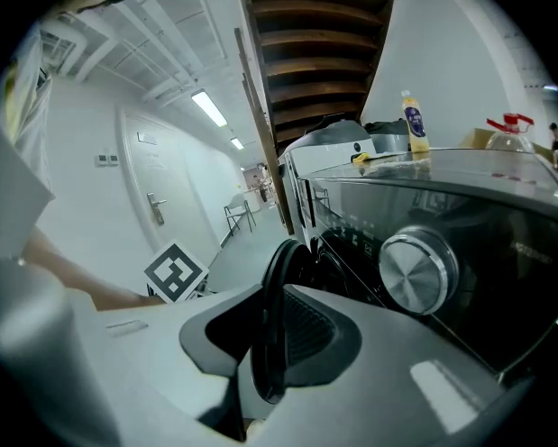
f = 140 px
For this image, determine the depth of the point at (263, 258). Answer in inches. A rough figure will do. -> 63 inches
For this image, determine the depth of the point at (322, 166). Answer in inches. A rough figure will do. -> 26 inches
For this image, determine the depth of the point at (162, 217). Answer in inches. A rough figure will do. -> 46 inches
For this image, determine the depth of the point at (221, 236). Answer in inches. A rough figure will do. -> 95 inches
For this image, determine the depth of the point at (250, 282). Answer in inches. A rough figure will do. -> 50 inches
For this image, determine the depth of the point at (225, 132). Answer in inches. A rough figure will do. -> 121 inches
